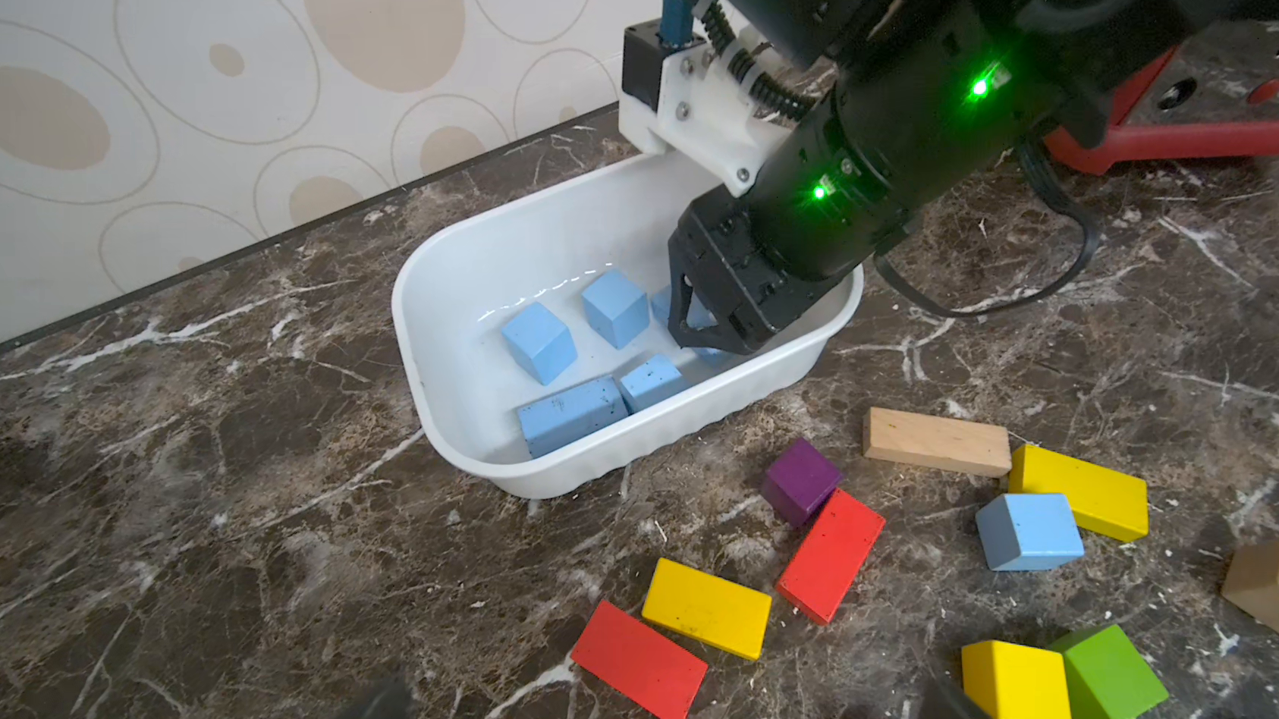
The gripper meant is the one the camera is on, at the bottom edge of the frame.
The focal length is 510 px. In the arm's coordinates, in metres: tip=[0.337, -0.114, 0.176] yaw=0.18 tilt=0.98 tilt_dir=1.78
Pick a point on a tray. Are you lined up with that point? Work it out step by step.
Tray: at (572, 469)
Spot straight below the gripper: (683, 717)
Offset right in the image ≈ -0.053 m
Offset up in the image ≈ 0.101 m
Image right, in the arm's axes = (cos(yaw), sin(yaw)) = (cos(0.18), sin(0.18)) = (0.984, 0.179)
Image up, in the arm's axes = (-sin(yaw), cos(yaw)) = (-0.179, 0.984)
Move = offset right · image right + offset up · image up = -0.053 · (0.984, 0.179) + 0.101 · (-0.179, 0.984) = (-0.070, 0.090) m
Target = tip + move = (0.337, -0.114) + (-0.070, 0.090) = (0.267, -0.024) m
Distance to move = √((-0.070)² + 0.090²) = 0.114 m
Lined up (within 0.02 m)? 0.114 ≥ 0.02, so no
